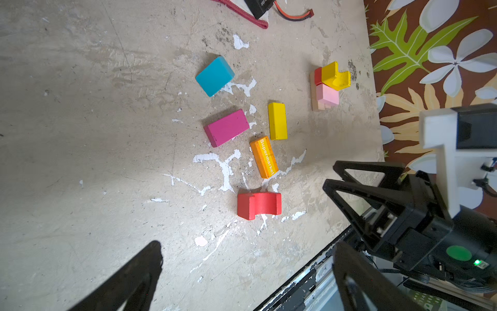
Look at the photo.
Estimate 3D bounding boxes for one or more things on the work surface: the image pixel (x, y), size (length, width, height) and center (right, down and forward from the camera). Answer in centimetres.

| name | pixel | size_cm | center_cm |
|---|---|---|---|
| blue block | [218, 73] | [3.4, 3.0, 2.8] | [-4.4, -9.6, 23.0] |

